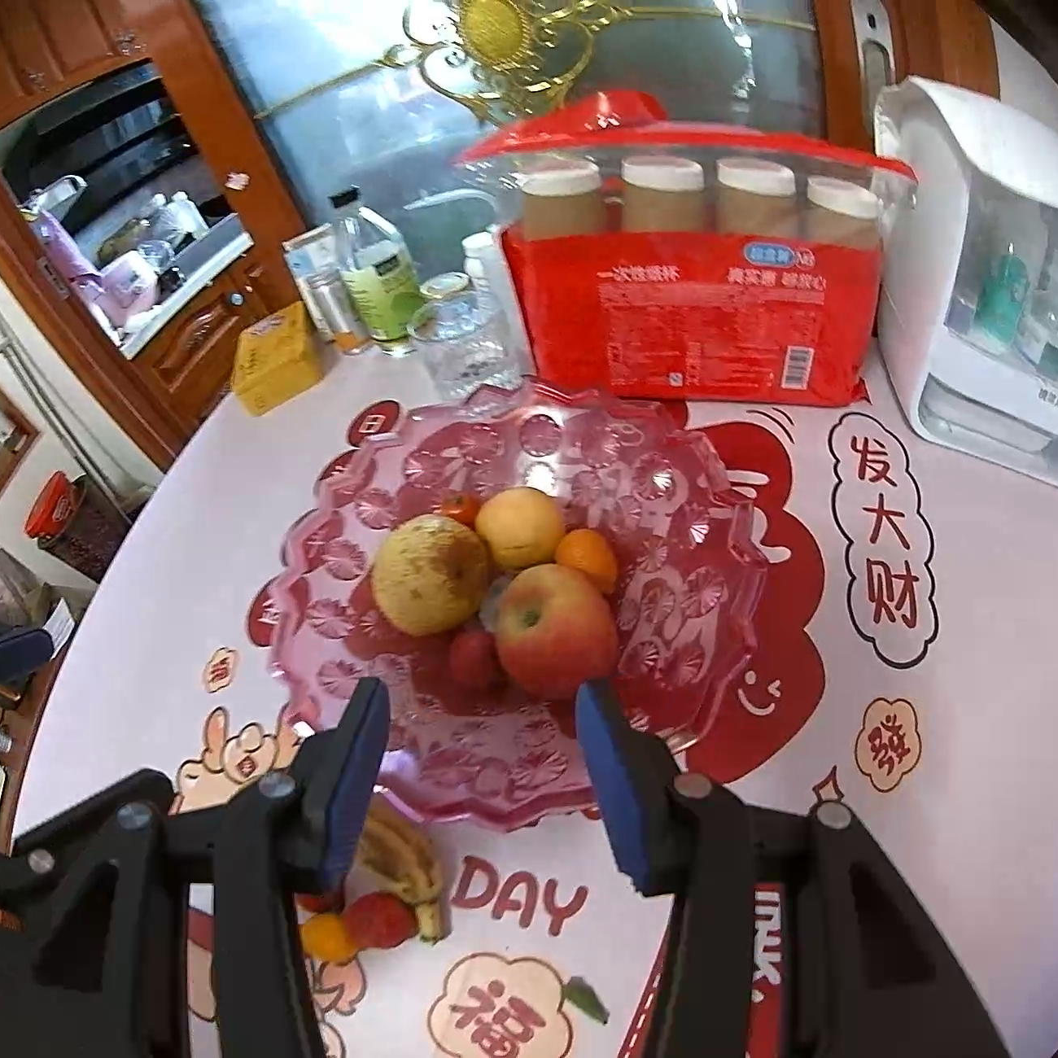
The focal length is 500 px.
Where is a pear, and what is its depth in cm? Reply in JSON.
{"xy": [430, 574], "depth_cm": 26.2}
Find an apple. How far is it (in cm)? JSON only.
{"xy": [556, 627], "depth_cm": 22.9}
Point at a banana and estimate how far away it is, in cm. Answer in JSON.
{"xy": [404, 855], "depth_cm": 21.7}
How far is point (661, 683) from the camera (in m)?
0.223
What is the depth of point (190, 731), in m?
0.321
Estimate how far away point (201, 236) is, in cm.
112.4
